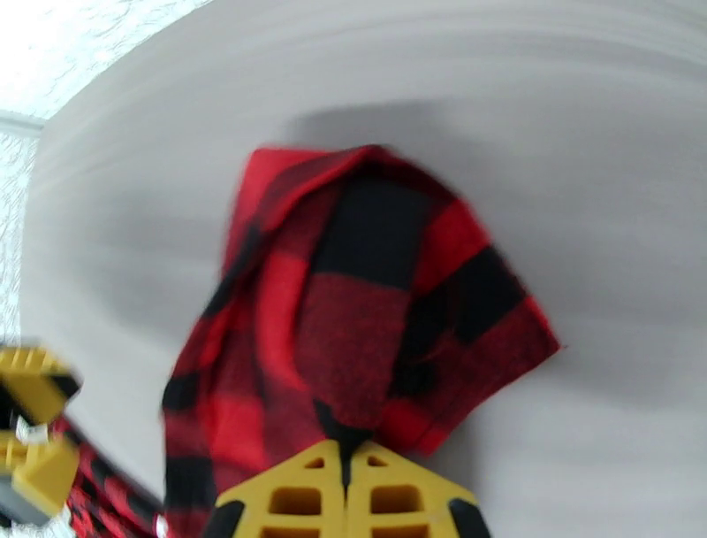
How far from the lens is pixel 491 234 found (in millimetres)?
117

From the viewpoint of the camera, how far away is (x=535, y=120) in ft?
0.358

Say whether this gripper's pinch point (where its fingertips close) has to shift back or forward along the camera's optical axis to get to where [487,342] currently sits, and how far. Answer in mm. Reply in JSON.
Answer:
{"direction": "forward", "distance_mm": 23}

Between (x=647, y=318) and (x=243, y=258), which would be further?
(x=243, y=258)

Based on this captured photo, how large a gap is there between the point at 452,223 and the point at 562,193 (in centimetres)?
4.0

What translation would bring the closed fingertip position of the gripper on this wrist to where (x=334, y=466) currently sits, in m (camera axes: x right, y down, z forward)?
(-0.006, -0.007, -0.016)

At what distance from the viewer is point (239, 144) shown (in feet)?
0.556

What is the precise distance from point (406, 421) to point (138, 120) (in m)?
0.264

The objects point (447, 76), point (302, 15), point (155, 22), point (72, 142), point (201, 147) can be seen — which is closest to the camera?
point (447, 76)

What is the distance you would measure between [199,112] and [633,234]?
219 mm

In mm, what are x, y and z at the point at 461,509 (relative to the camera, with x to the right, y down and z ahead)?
(20, 44, 56)

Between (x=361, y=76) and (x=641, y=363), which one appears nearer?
(x=641, y=363)

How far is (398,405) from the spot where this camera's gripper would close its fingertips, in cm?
3.4

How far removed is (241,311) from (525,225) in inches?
4.45

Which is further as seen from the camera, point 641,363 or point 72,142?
point 72,142

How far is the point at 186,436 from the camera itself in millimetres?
160

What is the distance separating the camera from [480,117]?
0.388 feet

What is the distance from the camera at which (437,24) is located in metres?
0.125

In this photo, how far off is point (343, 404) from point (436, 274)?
0.167ft

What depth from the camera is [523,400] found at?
110 millimetres

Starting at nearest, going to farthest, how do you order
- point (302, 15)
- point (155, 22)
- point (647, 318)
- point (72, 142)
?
point (647, 318), point (302, 15), point (155, 22), point (72, 142)

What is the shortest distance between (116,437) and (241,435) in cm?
17.8

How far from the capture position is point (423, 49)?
0.419 feet

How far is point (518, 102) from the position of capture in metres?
0.112

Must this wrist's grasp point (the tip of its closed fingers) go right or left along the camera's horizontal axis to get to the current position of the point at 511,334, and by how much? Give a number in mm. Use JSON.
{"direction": "right", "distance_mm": 49}

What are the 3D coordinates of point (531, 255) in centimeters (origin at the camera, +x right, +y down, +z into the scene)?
(5.8, -0.6, 11.1)

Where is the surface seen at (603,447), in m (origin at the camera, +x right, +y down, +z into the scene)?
(0.088, 0.060, 0.094)
